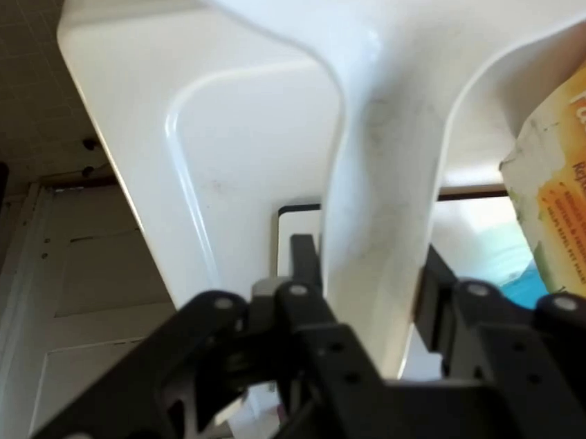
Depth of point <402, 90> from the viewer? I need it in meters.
Depth: 0.149 m.
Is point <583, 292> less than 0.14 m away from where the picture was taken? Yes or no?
No
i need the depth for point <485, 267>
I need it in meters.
About 0.415 m from the camera.
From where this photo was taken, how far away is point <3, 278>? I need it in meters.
1.291 m or so.
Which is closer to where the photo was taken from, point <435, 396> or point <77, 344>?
Point <435, 396> is closer.
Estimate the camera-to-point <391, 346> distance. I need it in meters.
About 0.168 m from the camera.
